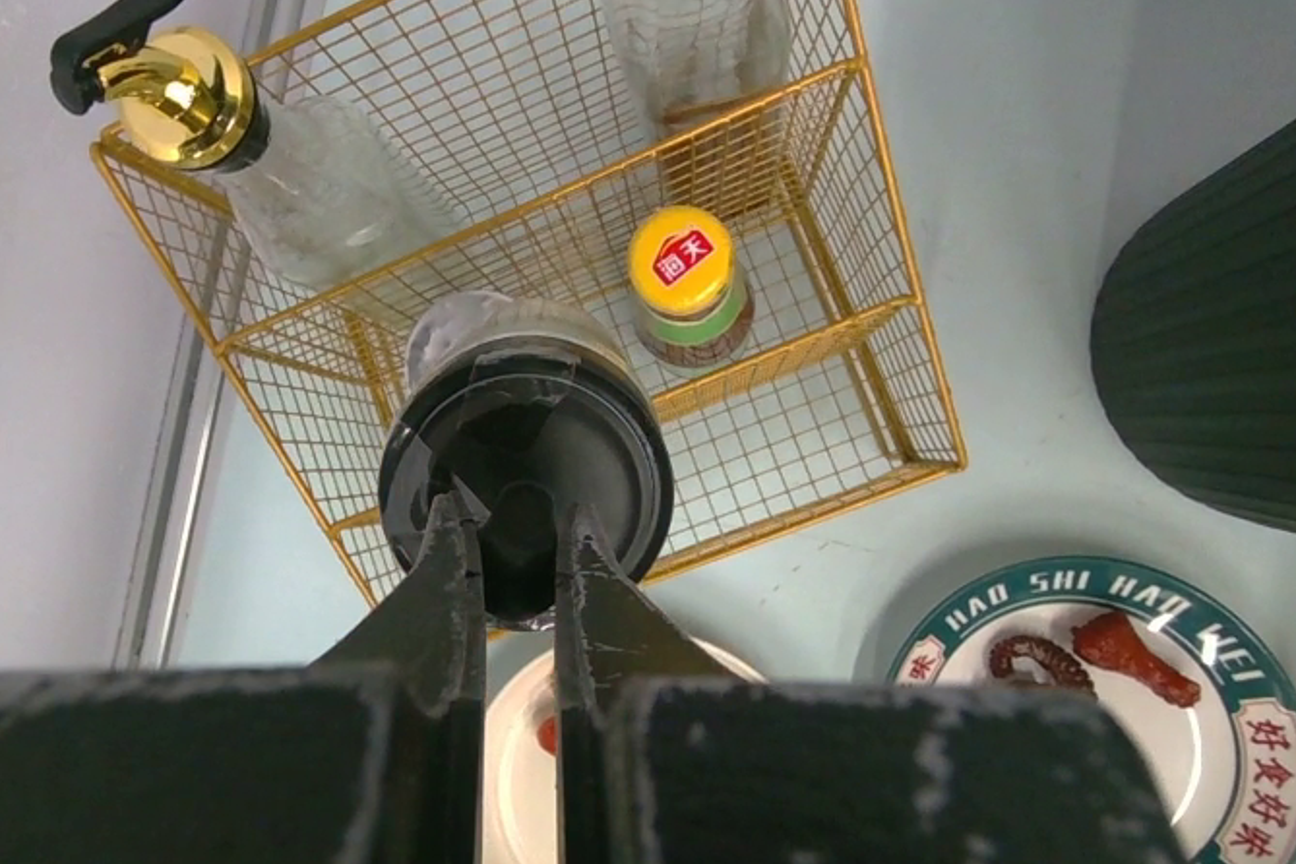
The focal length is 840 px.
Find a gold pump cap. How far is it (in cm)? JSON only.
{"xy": [177, 82], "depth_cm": 20.2}
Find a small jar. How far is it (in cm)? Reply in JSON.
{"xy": [696, 308], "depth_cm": 26.4}
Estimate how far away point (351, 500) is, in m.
0.504
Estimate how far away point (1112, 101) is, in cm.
44.6
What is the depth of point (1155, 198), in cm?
44.1
